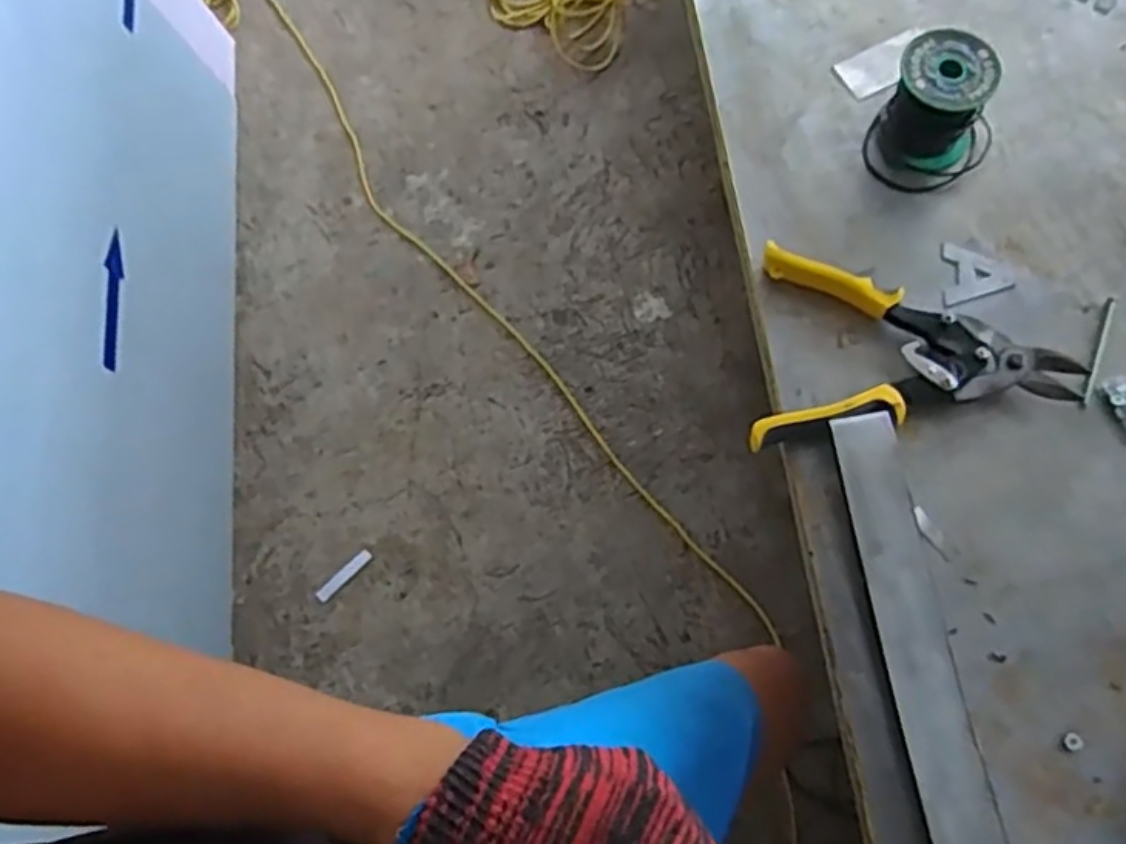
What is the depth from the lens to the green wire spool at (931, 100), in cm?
64.7
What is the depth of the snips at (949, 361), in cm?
62.0
